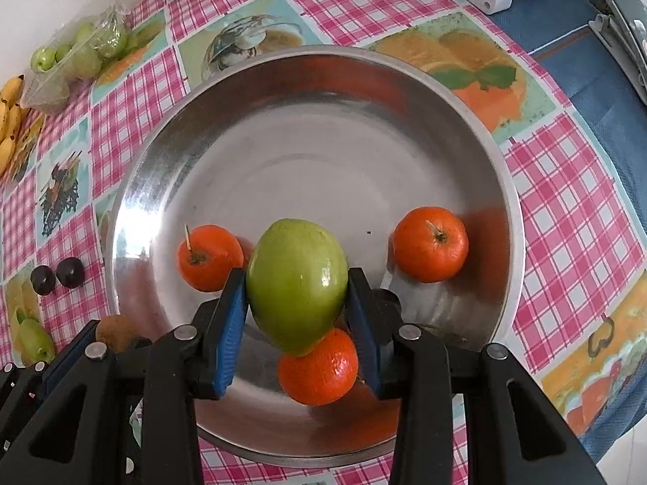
[request] Moving the round green fruit at 295,277 so it sits at the fruit-filled metal bowl at 342,139: farther from the camera, or closer to the camera?
[reply] Farther
[request] The gripper's maximum opening is 90 millimetres. Is the round green fruit at 295,277 too wide to go between the fingers?
[reply] No
[request] Measured from the round green fruit at 295,277, is the fruit-filled metal bowl at 342,139 up or down in the camera frame?
[reply] Up
